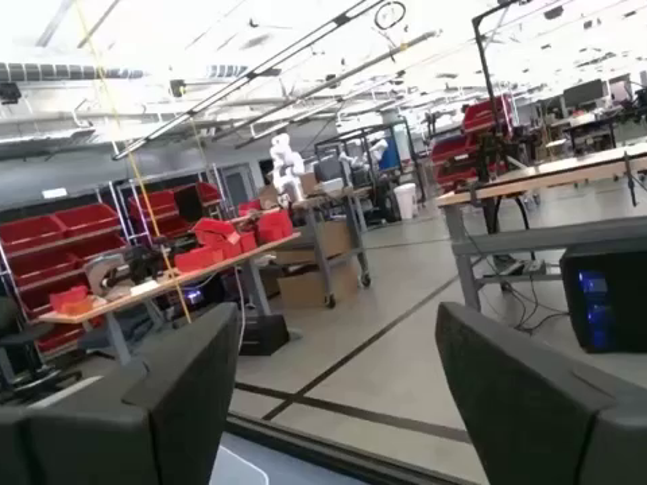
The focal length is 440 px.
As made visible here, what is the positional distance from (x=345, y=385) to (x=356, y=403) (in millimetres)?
192

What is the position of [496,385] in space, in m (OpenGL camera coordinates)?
(0.032, -0.027, -0.083)

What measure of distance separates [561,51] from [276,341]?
3.785 m

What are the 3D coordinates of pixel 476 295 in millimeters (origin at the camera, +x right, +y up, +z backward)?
(888, -312, -2594)

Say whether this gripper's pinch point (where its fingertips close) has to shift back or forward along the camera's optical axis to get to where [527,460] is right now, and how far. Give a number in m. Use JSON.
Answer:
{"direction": "back", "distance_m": 0.035}

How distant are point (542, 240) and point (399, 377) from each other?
996mm

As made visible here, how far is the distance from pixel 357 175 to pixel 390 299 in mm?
1847

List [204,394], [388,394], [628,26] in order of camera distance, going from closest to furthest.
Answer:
[204,394] → [388,394] → [628,26]

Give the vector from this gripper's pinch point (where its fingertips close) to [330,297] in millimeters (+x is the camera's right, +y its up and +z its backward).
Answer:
(49, -423, -3419)

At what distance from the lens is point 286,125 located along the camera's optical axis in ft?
15.625

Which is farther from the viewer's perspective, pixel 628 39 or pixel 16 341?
pixel 628 39

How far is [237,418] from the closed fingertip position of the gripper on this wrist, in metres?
0.459

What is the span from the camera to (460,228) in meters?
2.488

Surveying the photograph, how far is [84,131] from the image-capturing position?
428.1 cm

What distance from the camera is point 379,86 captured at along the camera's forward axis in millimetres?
4690

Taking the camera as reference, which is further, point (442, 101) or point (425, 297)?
point (442, 101)

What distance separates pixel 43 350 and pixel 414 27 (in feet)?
14.611

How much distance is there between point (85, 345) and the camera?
2.938 metres

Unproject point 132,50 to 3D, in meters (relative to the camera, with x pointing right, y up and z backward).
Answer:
(-1.820, 1.829, -4.012)

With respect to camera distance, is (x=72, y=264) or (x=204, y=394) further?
(x=72, y=264)

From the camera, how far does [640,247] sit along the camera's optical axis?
1.923 meters

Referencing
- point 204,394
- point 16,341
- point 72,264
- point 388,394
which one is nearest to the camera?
point 204,394

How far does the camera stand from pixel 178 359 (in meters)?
0.070

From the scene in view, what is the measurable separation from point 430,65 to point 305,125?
144.9 cm

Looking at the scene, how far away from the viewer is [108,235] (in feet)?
12.104

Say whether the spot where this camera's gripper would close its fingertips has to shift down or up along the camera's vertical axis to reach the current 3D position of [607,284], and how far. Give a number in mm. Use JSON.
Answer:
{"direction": "down", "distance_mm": 172}

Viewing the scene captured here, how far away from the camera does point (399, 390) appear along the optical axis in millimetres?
2141
